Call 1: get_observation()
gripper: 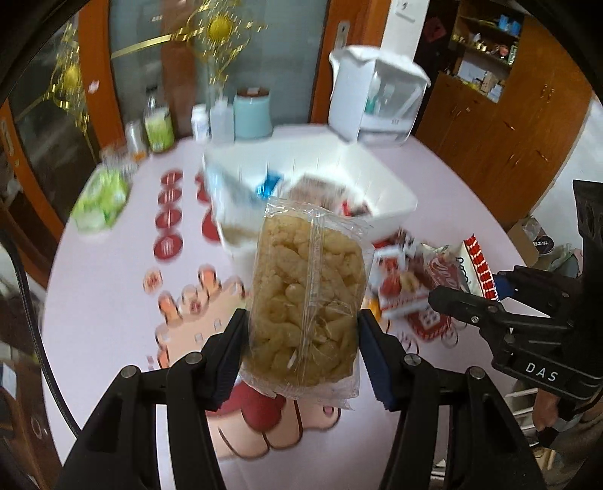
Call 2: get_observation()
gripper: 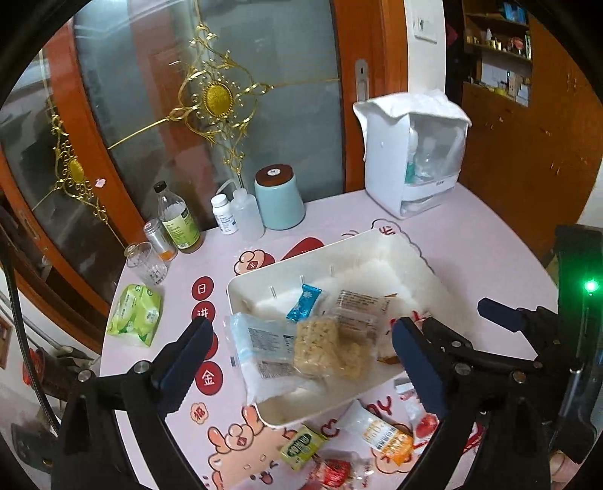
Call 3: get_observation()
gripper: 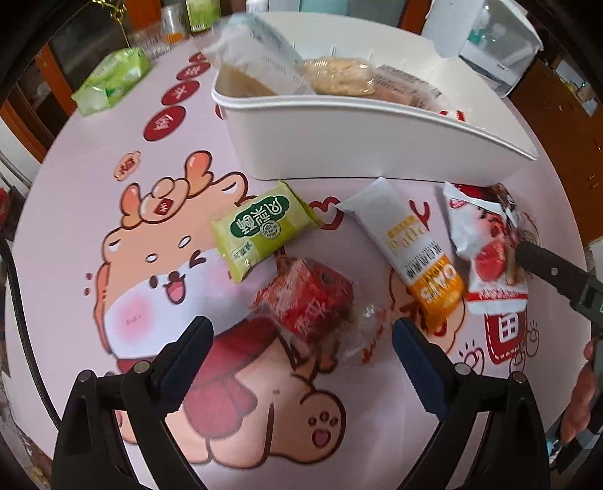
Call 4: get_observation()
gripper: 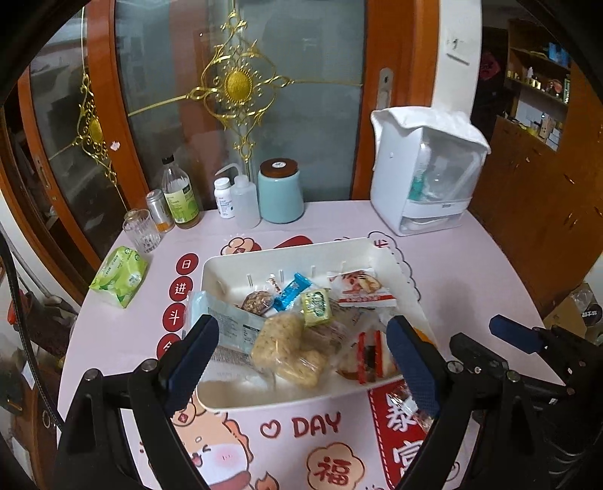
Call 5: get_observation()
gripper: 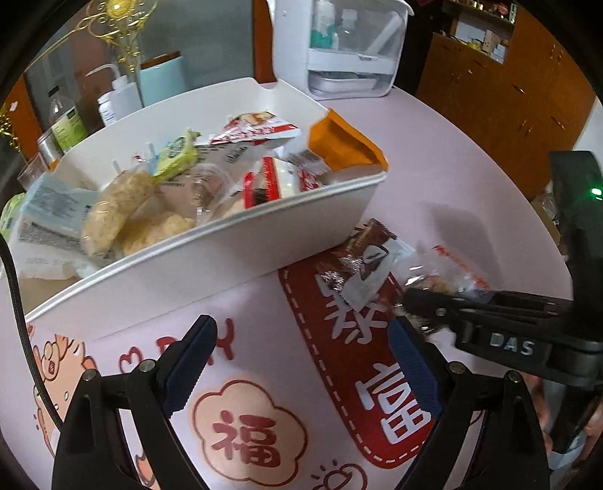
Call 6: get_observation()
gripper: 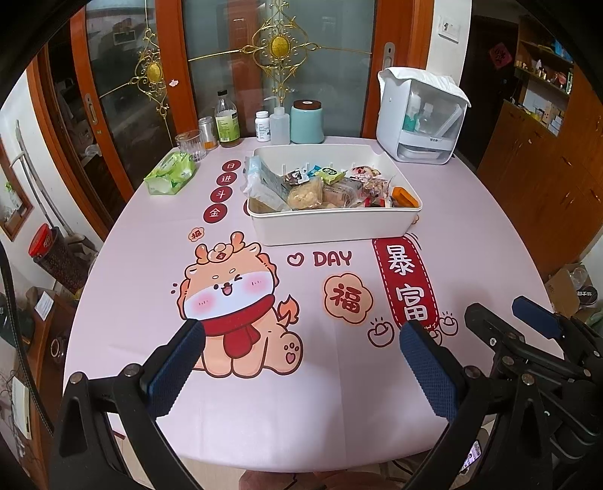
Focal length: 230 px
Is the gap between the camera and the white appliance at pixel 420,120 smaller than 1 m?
Yep.
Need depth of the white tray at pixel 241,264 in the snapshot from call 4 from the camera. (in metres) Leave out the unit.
0.387
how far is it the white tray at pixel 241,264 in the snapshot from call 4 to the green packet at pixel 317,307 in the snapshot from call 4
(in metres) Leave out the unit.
0.148
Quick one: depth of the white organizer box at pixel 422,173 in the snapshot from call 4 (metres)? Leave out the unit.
0.440
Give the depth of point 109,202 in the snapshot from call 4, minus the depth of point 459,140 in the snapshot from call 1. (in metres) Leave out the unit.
-0.924
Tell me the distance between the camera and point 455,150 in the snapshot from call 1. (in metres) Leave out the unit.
1.605
